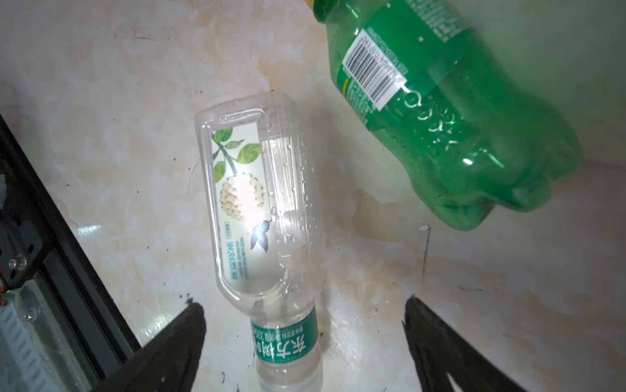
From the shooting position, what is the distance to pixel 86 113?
22.2cm

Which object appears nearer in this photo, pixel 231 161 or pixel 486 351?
pixel 231 161

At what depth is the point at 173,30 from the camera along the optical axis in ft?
0.65

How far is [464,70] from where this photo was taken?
0.298 feet

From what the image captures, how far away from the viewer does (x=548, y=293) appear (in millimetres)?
125

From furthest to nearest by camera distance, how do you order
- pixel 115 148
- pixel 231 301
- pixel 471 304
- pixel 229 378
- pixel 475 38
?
pixel 115 148
pixel 229 378
pixel 471 304
pixel 231 301
pixel 475 38

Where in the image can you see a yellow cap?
(310, 3)

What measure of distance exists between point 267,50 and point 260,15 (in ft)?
0.10

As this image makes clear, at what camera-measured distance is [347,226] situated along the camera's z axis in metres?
0.15

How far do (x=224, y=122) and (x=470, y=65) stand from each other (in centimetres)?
11.1

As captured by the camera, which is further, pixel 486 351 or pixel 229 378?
pixel 229 378

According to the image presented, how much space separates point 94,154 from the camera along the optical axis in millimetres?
217

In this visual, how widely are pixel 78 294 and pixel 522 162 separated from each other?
1.137 ft

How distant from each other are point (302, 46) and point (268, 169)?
11.3 centimetres

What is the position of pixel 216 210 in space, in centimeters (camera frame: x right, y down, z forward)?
(-4.4, 1.2, 11.0)

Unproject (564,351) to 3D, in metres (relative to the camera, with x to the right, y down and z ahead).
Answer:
(0.145, 0.086, 0.122)

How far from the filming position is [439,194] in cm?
10.5

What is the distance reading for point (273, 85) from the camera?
0.17m

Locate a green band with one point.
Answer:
[286, 341]
